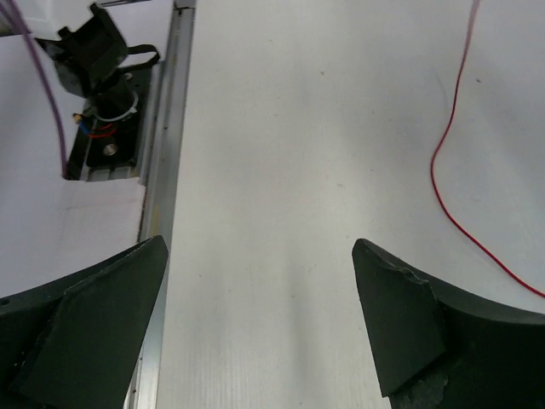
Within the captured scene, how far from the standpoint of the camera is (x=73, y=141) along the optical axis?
0.487 metres

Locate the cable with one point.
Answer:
[433, 164]

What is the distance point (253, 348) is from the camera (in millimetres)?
322

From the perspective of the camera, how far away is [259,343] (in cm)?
32.4

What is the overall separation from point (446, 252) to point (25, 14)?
50.1 centimetres

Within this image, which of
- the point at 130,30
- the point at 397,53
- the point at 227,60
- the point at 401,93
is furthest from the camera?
the point at 130,30

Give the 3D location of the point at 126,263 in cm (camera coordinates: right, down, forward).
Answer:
(-4.8, 1.8, 10.9)

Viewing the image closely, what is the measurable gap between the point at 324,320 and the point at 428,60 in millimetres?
408

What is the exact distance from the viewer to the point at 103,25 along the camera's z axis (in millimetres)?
380

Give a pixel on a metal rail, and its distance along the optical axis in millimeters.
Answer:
(167, 128), 489 millimeters

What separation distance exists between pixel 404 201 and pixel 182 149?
0.292 metres

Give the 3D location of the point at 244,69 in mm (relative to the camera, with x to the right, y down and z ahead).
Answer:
(-44, -219, 521)

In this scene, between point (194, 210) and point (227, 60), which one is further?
point (227, 60)

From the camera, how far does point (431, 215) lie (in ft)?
1.211

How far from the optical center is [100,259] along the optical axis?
0.384 meters

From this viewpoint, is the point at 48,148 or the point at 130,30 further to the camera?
the point at 130,30

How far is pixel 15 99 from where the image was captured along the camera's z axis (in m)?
0.548

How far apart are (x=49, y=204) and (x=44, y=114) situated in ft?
0.593

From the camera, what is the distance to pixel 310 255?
0.362m
